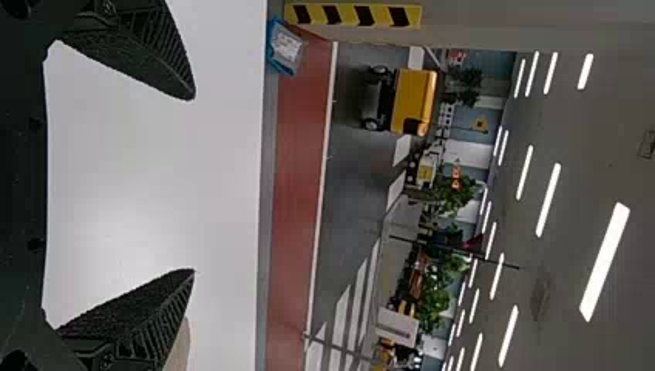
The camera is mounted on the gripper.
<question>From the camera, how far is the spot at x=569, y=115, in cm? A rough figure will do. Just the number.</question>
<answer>548</answer>
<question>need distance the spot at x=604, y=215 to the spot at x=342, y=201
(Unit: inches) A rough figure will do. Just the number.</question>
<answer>113</answer>
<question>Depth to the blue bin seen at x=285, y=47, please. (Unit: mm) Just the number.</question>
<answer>1866</answer>
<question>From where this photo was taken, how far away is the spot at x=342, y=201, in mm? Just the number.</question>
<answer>4008</answer>
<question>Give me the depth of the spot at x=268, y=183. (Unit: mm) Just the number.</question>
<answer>2293</answer>
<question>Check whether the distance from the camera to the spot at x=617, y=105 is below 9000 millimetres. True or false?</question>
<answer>true</answer>
